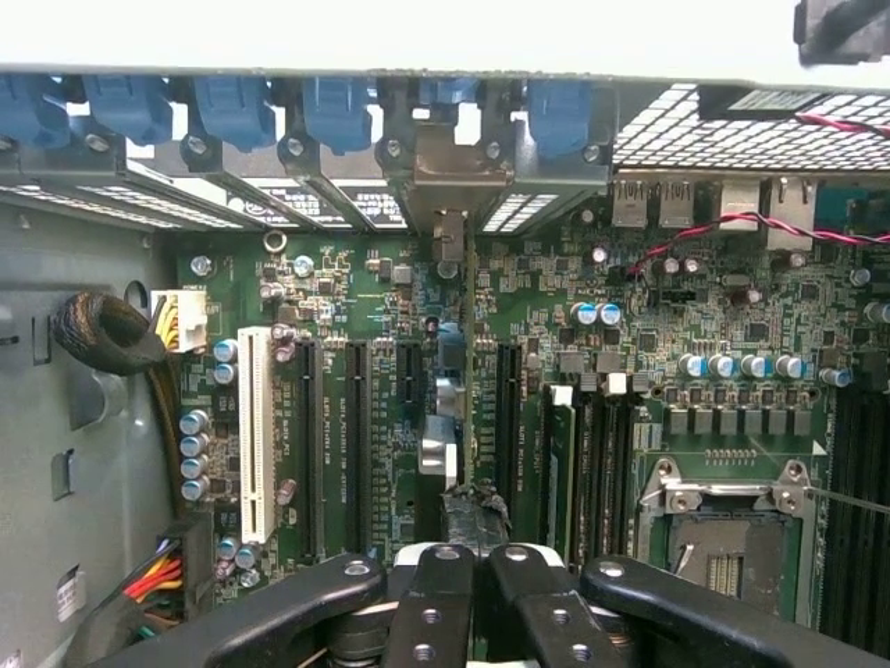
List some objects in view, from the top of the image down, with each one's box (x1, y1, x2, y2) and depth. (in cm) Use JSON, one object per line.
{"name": "blue plastic latch", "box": [0, 74, 71, 149], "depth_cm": 10.0}
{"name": "blue plastic latch", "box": [193, 75, 275, 153], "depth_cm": 9.9}
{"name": "blue plastic latch", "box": [82, 75, 172, 146], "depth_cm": 10.1}
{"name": "blue plastic latch", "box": [302, 78, 371, 156], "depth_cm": 10.0}
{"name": "blue plastic latch", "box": [420, 78, 478, 104], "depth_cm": 10.5}
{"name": "blue plastic latch", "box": [527, 79, 594, 159], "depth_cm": 10.0}
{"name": "cylindrical capacitor", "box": [570, 302, 597, 326], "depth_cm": 21.7}
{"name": "white expansion slot", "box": [238, 327, 275, 544], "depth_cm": 21.5}
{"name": "cylindrical capacitor", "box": [213, 338, 238, 363], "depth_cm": 21.8}
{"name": "black expansion slot", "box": [343, 341, 373, 552], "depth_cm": 22.6}
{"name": "cylindrical capacitor", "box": [679, 353, 706, 377], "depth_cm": 22.1}
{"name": "cylindrical capacitor", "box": [776, 355, 804, 380], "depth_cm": 22.0}
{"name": "cylindrical capacitor", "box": [708, 355, 734, 379], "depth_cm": 22.1}
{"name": "cylindrical capacitor", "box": [741, 355, 766, 379], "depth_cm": 22.0}
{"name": "cylindrical capacitor", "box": [819, 369, 852, 388], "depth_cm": 22.3}
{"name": "cylindrical capacitor", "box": [179, 409, 209, 436], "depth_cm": 22.2}
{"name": "cylindrical capacitor", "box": [179, 433, 210, 456], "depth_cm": 22.1}
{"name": "cylindrical capacitor", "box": [181, 455, 209, 480], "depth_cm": 22.2}
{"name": "cylindrical capacitor", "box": [181, 476, 210, 501], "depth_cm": 22.2}
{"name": "cylindrical capacitor", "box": [275, 479, 298, 507], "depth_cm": 22.6}

